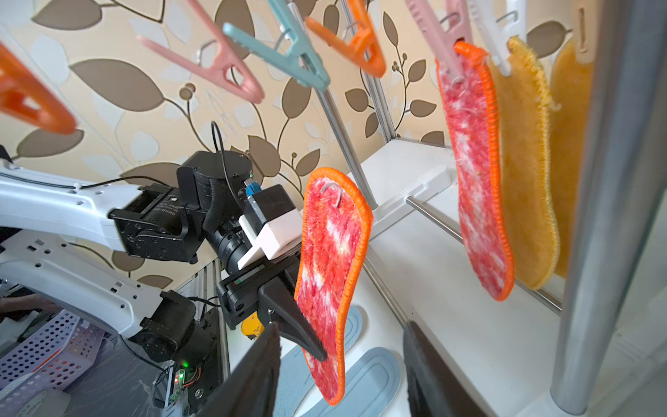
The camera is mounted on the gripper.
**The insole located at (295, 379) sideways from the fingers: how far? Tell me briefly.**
7.2 centimeters left or so.

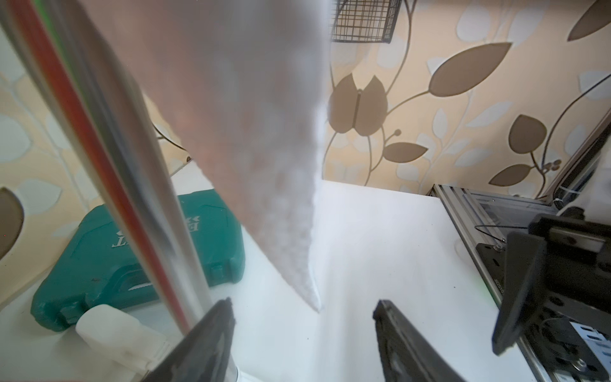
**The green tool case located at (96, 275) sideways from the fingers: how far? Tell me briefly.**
27.3 centimeters left or so.

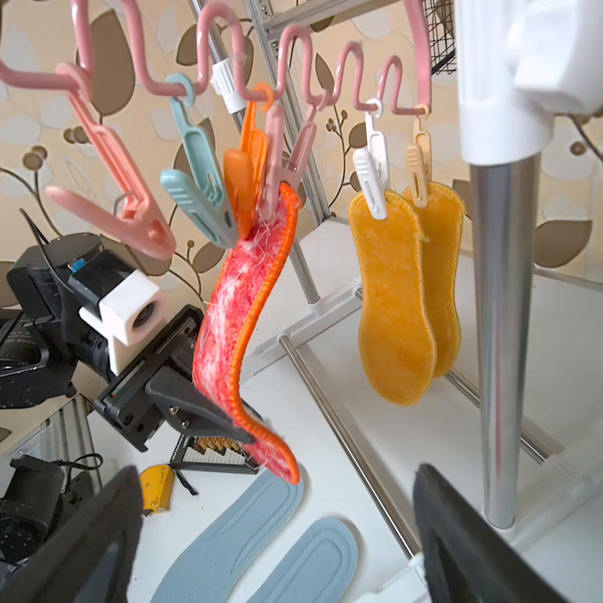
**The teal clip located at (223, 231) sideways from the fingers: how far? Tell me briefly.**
2.8 centimeters left or so.

